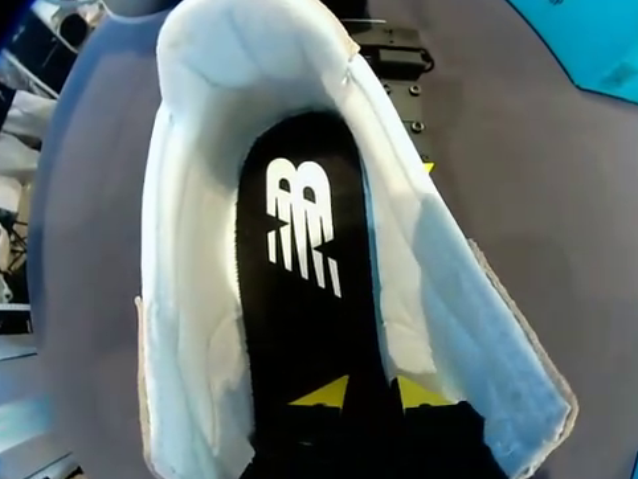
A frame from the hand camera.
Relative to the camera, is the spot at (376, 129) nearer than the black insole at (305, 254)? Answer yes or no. Yes
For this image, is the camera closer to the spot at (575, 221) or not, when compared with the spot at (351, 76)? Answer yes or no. No
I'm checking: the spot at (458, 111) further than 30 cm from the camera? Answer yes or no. No
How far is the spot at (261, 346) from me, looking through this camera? Looks like 10.5 cm.
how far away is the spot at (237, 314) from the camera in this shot I'd estimate 10.7 cm.
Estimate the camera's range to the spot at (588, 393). Close to 10.7 cm.
